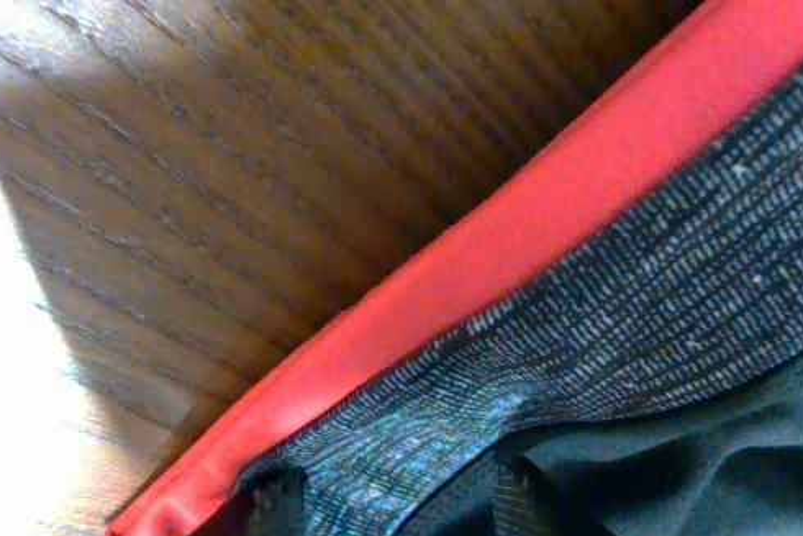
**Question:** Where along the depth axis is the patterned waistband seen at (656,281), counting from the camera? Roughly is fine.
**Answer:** 78 millimeters

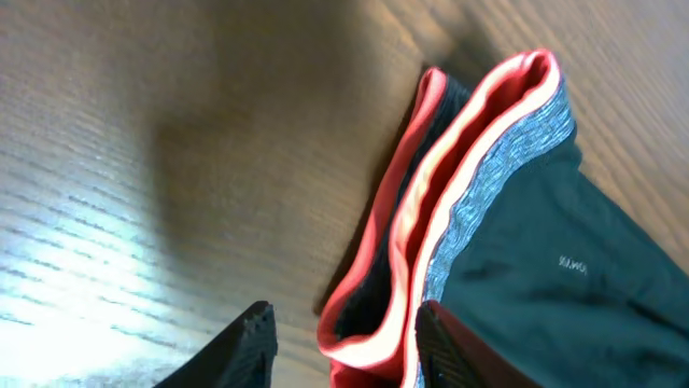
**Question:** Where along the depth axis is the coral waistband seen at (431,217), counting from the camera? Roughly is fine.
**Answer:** 155 millimeters

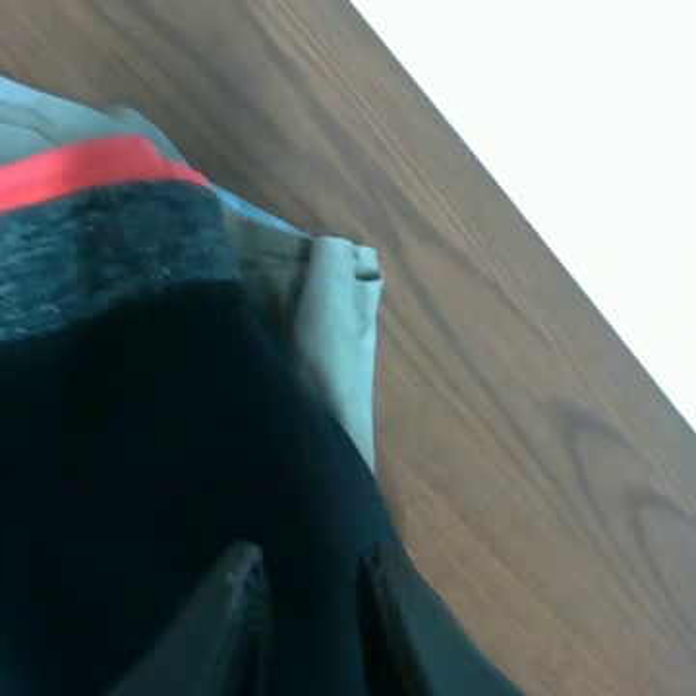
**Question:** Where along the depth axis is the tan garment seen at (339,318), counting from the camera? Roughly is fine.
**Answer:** 271 millimeters

